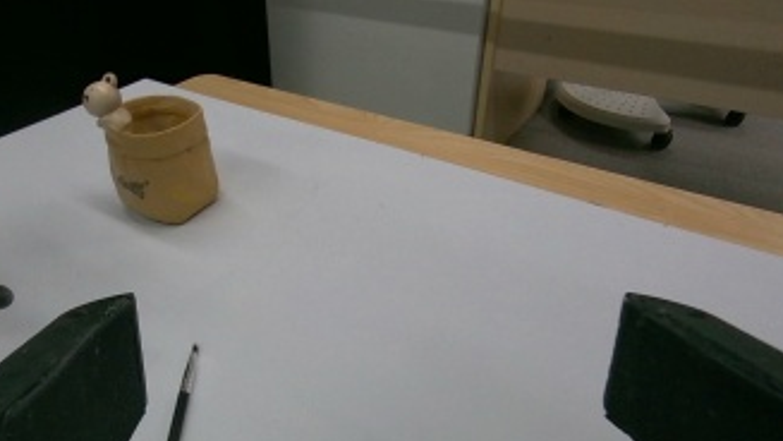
Q1. narrower than 5.2 centimetres, the tan cup?
Options: No | Yes
A1. No

Q2. i need the depth for the tan cup
Options: 7.8 centimetres | 36.9 centimetres | 16.9 centimetres
A2. 36.9 centimetres

